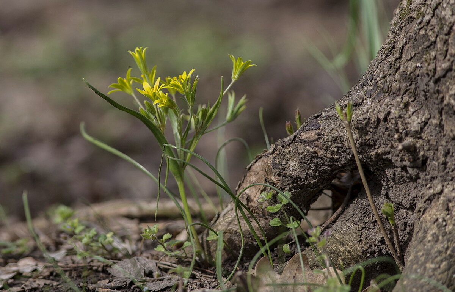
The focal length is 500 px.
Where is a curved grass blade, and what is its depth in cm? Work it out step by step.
Location: (226, 189)
Edges: (170, 144), (270, 259)
Size in pixels = √((270 − 170)² + (259 − 144)²) = 152 px
Physical size ≈ 10.3 cm
Distance = focal length × physical size / size in pixels = 500 × 10.3 / 152 = 33.9 cm
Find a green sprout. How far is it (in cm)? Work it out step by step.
Location: (175, 116)
Edges: (146, 48), (201, 248)
Size in pixels = √((201 − 146)² + (248 − 48)²) = 207 px
Physical size ≈ 14.7 cm
Distance = focal length × physical size / size in pixels = 500 × 14.7 / 207 = 35.5 cm
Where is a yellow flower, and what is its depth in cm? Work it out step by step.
Location: (151, 89)
Edges: (139, 91), (163, 85)
Size in pixels = √((163 − 139)² + (91 − 85)²) = 25 px
Physical size ≈ 1.7 cm
Distance = focal length × physical size / size in pixels = 500 × 1.7 / 25 = 34.0 cm
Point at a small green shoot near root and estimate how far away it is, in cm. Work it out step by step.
Location: (347, 124)
Edges: (336, 102), (400, 269)
Size in pixels = √((400 − 336)² + (269 − 102)²) = 179 px
Physical size ≈ 10.7 cm
Distance = focal length × physical size / size in pixels = 500 × 10.7 / 179 = 29.9 cm
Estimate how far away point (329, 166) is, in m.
0.336
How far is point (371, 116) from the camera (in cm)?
31.3
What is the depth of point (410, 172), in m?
0.306
